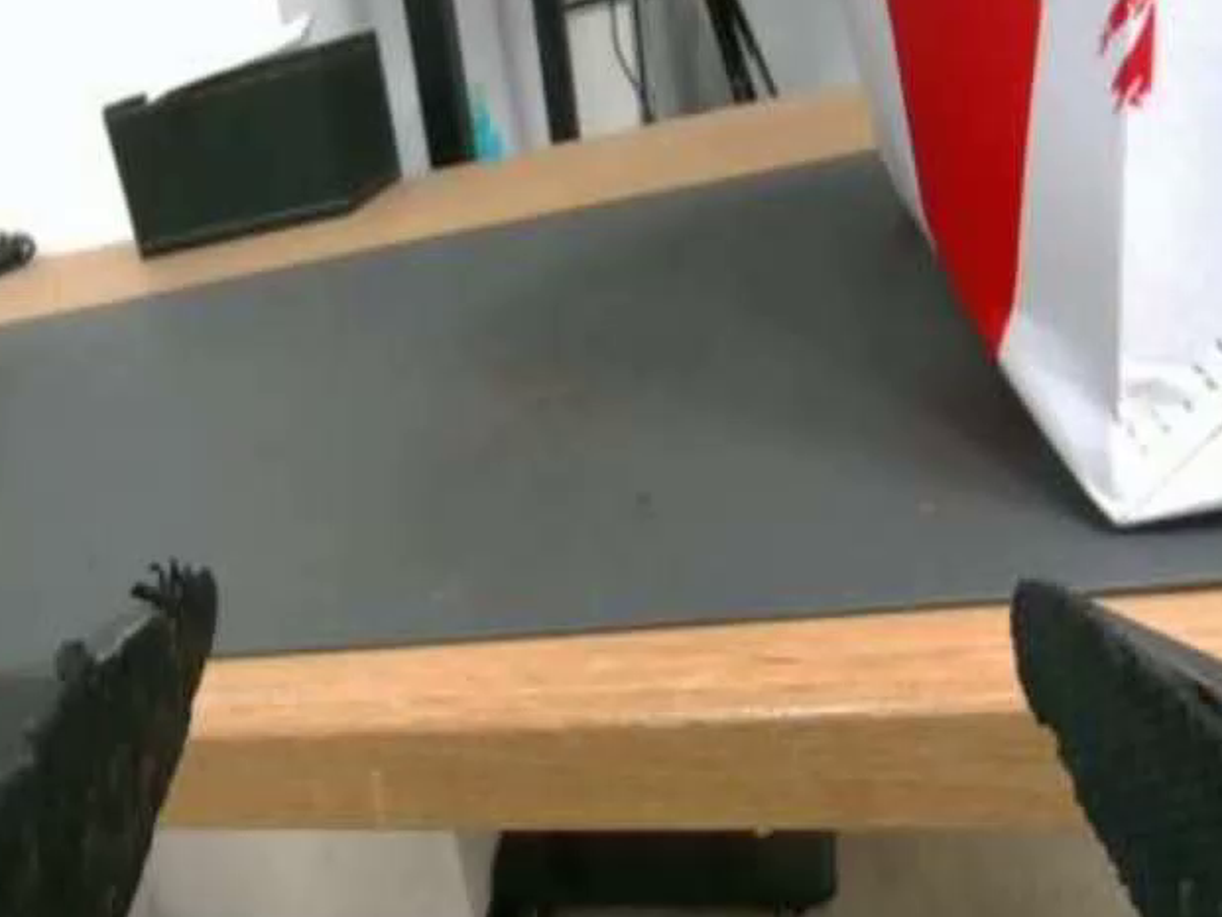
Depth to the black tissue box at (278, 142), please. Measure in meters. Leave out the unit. 0.759
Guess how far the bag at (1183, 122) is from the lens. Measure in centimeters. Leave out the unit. 20.1
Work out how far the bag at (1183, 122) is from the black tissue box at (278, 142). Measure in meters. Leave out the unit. 0.684
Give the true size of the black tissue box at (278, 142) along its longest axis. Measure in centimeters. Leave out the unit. 22.5
